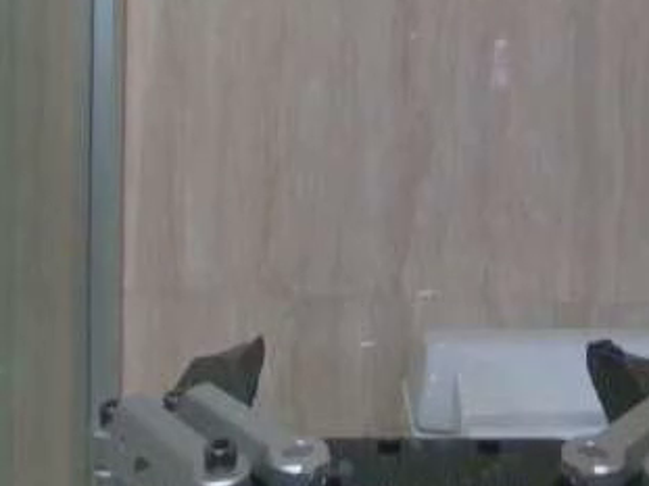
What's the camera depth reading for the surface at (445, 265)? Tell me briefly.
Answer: Somewhere near 34.8 inches.
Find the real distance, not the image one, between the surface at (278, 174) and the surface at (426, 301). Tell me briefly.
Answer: About 9.0 inches apart.
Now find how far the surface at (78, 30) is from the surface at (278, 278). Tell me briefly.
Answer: Around 12.7 inches, point to point.
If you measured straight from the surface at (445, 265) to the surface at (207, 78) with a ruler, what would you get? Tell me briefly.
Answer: Straight line: 13.9 inches.
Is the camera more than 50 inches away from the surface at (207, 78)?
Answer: no
